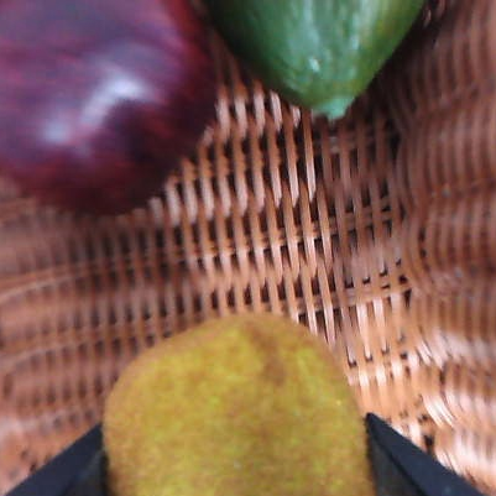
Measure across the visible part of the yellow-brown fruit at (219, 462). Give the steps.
True size ≈ 4.7 cm
Edge pixels: (108, 476), (366, 446)
Size in the image = sqrt((366 - 108)^2 + (476 - 446)^2) = 260 px
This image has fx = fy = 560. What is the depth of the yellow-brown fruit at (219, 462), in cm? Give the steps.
Distance from the camera = focal length * true size / size in the image = 560 * 4.7 / 260 = 10.1 cm
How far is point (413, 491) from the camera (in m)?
0.091
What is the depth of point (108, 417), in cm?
10.5
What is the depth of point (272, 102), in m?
0.167
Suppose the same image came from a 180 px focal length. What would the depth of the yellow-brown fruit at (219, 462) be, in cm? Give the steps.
Distance from the camera = focal length * true size / size in the image = 180 * 4.7 / 260 = 3.3 cm
